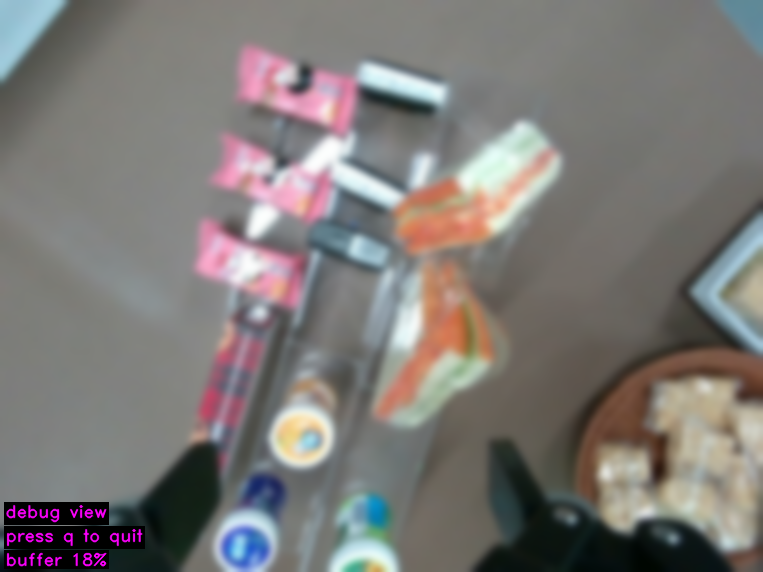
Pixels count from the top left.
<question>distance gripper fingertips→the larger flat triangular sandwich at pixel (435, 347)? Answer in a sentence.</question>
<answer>The fingertips are 16.6 centimetres from the larger flat triangular sandwich at pixel (435, 347).</answer>
